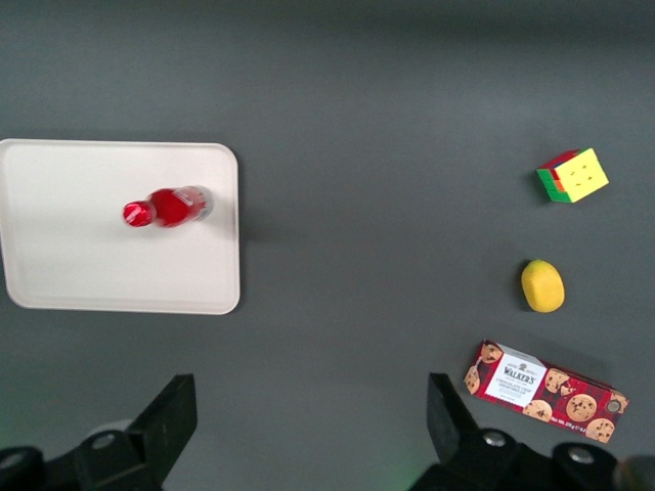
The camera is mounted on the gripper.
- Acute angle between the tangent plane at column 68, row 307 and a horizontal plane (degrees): 0
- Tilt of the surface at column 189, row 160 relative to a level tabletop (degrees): 1
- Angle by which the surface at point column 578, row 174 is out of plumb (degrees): 85
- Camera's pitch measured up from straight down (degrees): 10
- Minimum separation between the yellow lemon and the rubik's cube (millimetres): 88
